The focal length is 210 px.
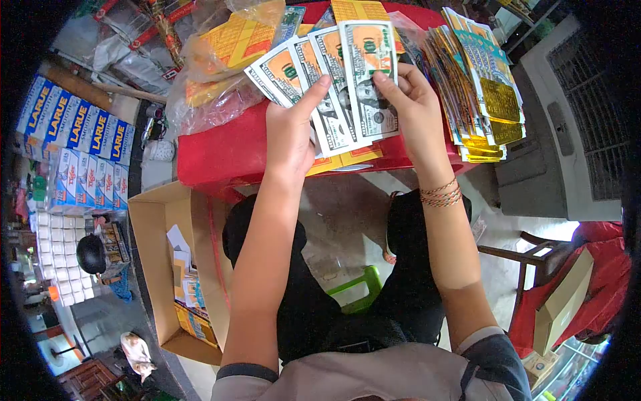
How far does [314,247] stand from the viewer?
2.566ft

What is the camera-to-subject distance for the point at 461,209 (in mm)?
223

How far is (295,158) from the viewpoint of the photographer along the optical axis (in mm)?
211

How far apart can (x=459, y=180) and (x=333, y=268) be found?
665 mm

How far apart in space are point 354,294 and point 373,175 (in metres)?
0.47

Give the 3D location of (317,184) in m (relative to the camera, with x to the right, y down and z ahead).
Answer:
(-0.023, -0.084, 0.792)

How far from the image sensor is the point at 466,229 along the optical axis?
0.743 feet

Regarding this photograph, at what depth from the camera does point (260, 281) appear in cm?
24.5

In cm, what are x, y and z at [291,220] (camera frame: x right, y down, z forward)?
(-4.0, 1.7, 25.3)

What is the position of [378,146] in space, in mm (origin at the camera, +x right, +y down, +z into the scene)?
(82, -88, 287)

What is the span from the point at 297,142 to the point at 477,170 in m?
0.91

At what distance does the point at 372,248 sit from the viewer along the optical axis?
30.27 inches

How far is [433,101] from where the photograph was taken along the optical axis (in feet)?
0.62

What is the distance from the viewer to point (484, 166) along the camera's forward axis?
0.72 m

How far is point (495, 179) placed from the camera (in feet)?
2.33

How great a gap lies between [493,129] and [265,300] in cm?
42.4

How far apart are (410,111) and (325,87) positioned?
0.10 m
